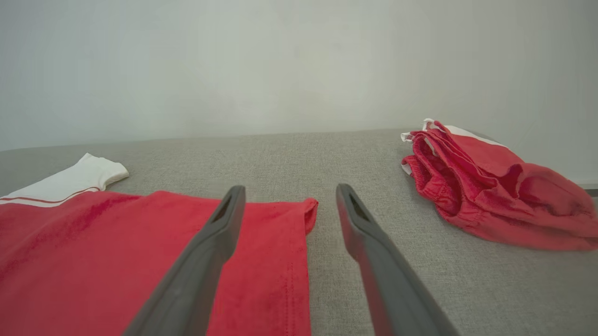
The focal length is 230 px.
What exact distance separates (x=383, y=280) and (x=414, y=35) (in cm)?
49.4

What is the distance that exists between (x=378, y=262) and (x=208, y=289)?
5.2 cm

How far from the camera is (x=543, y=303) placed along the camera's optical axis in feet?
0.559

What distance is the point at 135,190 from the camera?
281 mm

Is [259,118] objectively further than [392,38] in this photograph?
Yes

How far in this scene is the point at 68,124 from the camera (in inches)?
22.32

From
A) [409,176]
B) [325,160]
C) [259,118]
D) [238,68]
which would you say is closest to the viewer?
[409,176]

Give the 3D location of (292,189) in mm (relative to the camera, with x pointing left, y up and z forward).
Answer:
(6, -27, 271)

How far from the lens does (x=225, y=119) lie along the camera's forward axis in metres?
0.544

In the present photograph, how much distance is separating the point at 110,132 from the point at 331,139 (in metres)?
0.574

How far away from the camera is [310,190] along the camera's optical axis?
270 mm

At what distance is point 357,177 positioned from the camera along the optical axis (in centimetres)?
28.5

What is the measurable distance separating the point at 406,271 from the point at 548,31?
2.062 ft

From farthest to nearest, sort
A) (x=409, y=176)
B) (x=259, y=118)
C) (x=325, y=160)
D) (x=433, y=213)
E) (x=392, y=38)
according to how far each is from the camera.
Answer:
(x=259, y=118)
(x=392, y=38)
(x=325, y=160)
(x=409, y=176)
(x=433, y=213)

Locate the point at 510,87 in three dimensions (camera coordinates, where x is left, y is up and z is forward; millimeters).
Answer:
(-454, 168, 471)

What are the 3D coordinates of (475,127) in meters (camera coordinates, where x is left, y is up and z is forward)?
(-0.417, 0.093, 0.530)

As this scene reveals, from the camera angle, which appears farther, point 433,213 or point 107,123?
point 107,123

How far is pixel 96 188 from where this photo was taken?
28.3cm

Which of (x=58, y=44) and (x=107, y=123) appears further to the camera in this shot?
(x=107, y=123)

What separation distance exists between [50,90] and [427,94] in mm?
861

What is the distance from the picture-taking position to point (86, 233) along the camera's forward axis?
0.228 metres

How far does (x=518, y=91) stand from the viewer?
1.555ft

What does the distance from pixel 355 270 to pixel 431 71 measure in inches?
17.60
